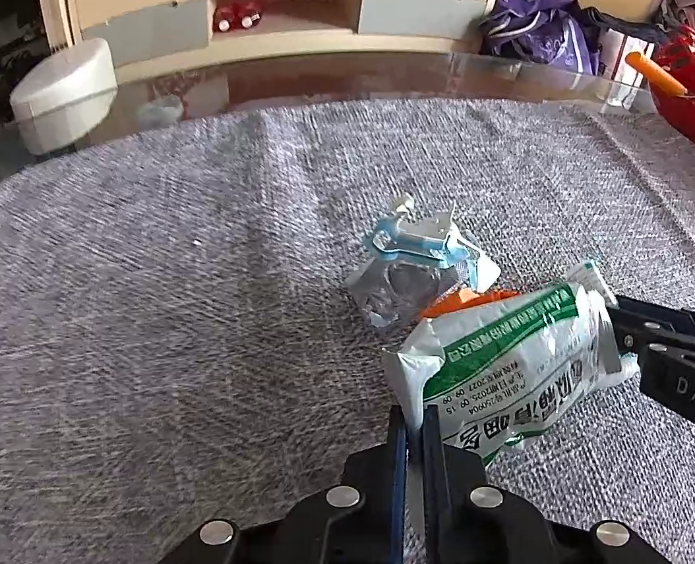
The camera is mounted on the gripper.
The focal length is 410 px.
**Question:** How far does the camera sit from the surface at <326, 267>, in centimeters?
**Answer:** ~20.2 cm

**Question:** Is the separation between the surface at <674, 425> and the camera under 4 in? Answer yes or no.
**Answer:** no

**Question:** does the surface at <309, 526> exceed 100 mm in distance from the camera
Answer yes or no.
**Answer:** no

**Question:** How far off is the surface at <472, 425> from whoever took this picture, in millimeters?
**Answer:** ~122 mm

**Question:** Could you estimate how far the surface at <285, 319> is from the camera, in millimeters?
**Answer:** ~183 mm

